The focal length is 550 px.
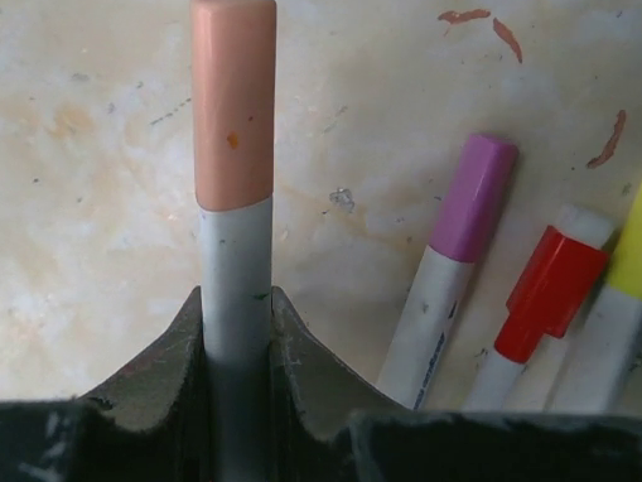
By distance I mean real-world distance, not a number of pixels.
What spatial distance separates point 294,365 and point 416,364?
6.7cm

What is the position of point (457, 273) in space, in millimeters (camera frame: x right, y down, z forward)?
(33, 8, 140)

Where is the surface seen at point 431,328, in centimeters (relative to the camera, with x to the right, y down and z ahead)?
(2.8, 2.3, 14.6)

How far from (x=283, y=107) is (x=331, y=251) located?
0.04m

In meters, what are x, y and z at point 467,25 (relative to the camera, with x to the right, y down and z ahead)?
(0.035, -0.052, 0.136)

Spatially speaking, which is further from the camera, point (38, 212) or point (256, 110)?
point (38, 212)

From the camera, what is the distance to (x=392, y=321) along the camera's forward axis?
155 mm

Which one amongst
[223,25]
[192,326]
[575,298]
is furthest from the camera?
[575,298]

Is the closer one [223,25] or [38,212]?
[223,25]

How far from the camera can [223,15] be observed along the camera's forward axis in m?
0.07

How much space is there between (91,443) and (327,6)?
0.419 feet

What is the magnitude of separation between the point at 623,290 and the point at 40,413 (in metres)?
0.13

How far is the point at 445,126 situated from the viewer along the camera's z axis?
14.2cm

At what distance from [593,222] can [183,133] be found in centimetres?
10.7

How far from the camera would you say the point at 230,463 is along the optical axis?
0.10 m

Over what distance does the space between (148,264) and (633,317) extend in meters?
0.13

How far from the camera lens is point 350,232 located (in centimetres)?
15.2

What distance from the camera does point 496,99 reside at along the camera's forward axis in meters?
0.14

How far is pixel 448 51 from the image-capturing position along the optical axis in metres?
0.14

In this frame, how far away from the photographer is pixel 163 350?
0.315 feet

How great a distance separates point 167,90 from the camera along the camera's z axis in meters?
0.15

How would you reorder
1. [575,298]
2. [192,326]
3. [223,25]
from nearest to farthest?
[223,25] → [192,326] → [575,298]

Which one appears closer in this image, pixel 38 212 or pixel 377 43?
pixel 377 43
